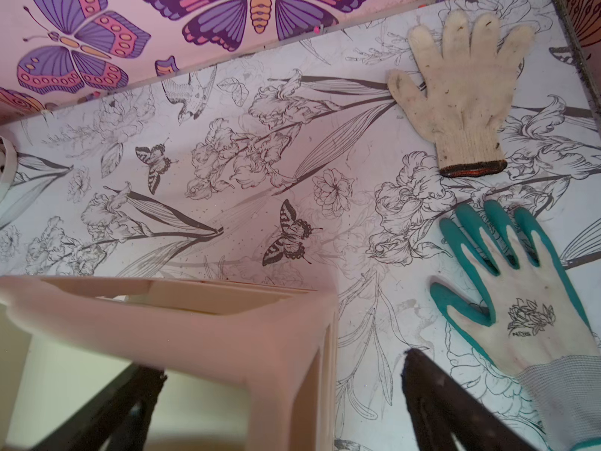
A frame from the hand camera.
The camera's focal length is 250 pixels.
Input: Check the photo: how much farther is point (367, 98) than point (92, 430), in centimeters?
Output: The distance from the camera to point (367, 98) exceeds that to point (92, 430) by 30.7 centimeters.
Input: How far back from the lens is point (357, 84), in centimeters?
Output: The image puts point (357, 84) at a depth of 37.3 centimeters.
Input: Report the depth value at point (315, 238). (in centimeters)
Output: Point (315, 238) has a depth from the camera of 34.2 centimeters.
